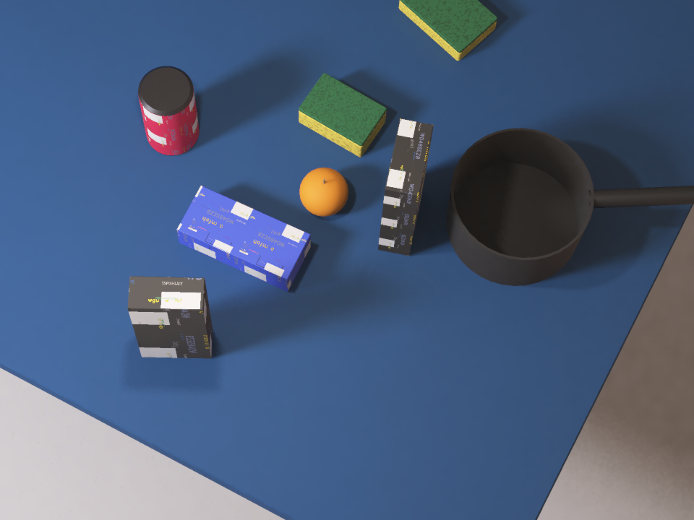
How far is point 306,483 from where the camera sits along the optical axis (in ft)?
6.444

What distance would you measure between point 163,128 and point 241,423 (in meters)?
0.366

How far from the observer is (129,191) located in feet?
6.856

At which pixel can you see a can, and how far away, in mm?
(168, 110), 1996 mm

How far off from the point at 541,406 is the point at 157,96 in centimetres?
58.6

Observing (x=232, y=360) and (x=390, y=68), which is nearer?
(x=232, y=360)

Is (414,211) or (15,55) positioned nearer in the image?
(414,211)

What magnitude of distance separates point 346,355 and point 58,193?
41.1cm

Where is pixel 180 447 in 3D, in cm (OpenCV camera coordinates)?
(-19.5, 21.9, 197.6)

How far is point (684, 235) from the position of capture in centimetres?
279.5

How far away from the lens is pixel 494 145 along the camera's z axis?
2055 mm

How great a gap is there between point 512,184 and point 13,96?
0.636 metres

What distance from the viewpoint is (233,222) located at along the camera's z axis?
2.030 m

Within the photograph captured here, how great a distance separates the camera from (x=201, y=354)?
6.567 feet

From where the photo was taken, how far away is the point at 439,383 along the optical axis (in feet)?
6.598

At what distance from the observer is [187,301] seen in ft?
6.079

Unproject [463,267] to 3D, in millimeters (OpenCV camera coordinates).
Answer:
(142, 9, 2065)
